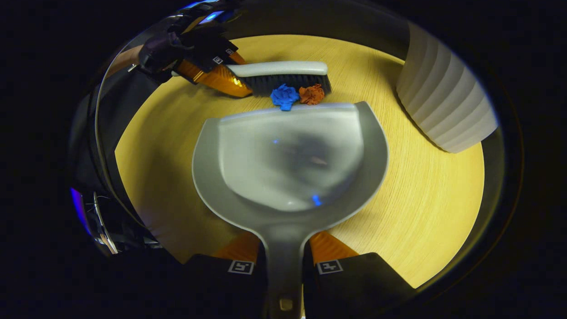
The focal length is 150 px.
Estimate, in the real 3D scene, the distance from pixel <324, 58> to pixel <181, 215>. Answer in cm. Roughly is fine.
43 centimeters
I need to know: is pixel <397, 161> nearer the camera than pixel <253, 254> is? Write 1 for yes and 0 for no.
0
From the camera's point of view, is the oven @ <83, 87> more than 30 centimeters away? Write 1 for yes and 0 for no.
I don't see an oven.
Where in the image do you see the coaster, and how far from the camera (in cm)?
I can't tell, because I don't see any coaster.
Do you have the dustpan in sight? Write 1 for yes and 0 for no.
1
